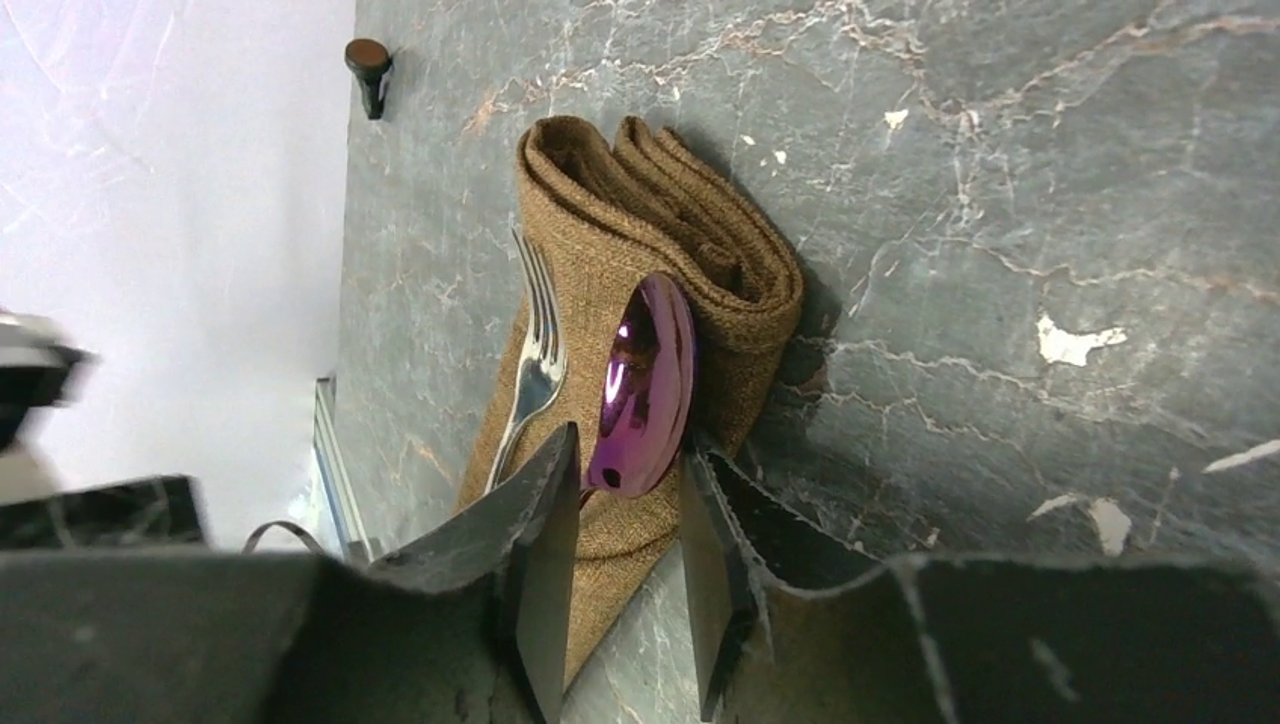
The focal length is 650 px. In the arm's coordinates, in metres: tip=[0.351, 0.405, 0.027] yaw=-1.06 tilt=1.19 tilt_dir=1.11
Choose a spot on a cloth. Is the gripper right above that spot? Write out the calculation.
Cloth: pixel (633, 211)
Spot straight below the gripper: (690, 432)
Gap right in the image ≈ 0.000 m
Gap up in the image ≈ 0.051 m
Image right, in the arm's axes = (cos(yaw), sin(yaw)) = (cos(-1.06), sin(-1.06)) = (0.489, -0.872)
Image up, in the arm's axes = (-sin(yaw), cos(yaw)) = (0.872, 0.489)
Move = gap right * image right + gap up * image up = 0.000 * (0.489, -0.872) + 0.051 * (0.872, 0.489) = (0.044, 0.025) m
Goal = tip + move = (0.351, 0.405) + (0.044, 0.025) = (0.395, 0.430) m
Length of the move = sqrt(0.044^2 + 0.025^2) = 0.051 m
Lined up (within 0.02 m)? 0.051 >= 0.02, so no
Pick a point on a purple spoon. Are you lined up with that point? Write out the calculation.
Purple spoon: pixel (646, 398)
Spot straight below the gripper: (690, 432)
Gap right in the image ≈ 0.018 m (measured in the arm's xy plane; from this camera angle, the point appears left of the landing spot)
Gap up in the image ≈ 0.010 m
Image right, in the arm's axes = (cos(yaw), sin(yaw)) = (cos(-1.06), sin(-1.06)) = (0.489, -0.872)
Image up, in the arm's axes = (-sin(yaw), cos(yaw)) = (0.872, 0.489)
Move = gap right * image right + gap up * image up = 0.018 * (0.489, -0.872) + 0.010 * (0.872, 0.489) = (0.018, -0.011) m
Goal = tip + move = (0.351, 0.405) + (0.018, -0.011) = (0.369, 0.394) m
Length of the move = sqrt(0.018^2 + (-0.011)^2) = 0.021 m
Lined up (within 0.02 m)? 0.021 >= 0.02, so no
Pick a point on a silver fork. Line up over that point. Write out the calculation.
Silver fork: pixel (544, 355)
Spot straight below the gripper: (690, 432)
Gap right in the image ≈ -0.043 m
Gap up in the image ≈ 0.019 m
Image right, in the arm's axes = (cos(yaw), sin(yaw)) = (cos(-1.06), sin(-1.06)) = (0.489, -0.872)
Image up, in the arm's axes = (-sin(yaw), cos(yaw)) = (0.872, 0.489)
Move = gap right * image right + gap up * image up = -0.043 * (0.489, -0.872) + 0.019 * (0.872, 0.489) = (-0.004, 0.047) m
Goal = tip + move = (0.351, 0.405) + (-0.004, 0.047) = (0.347, 0.452) m
Length of the move = sqrt((-0.004)^2 + 0.047^2) = 0.047 m
Lined up to begin with (within 0.02 m)? 0.047 >= 0.02, so no
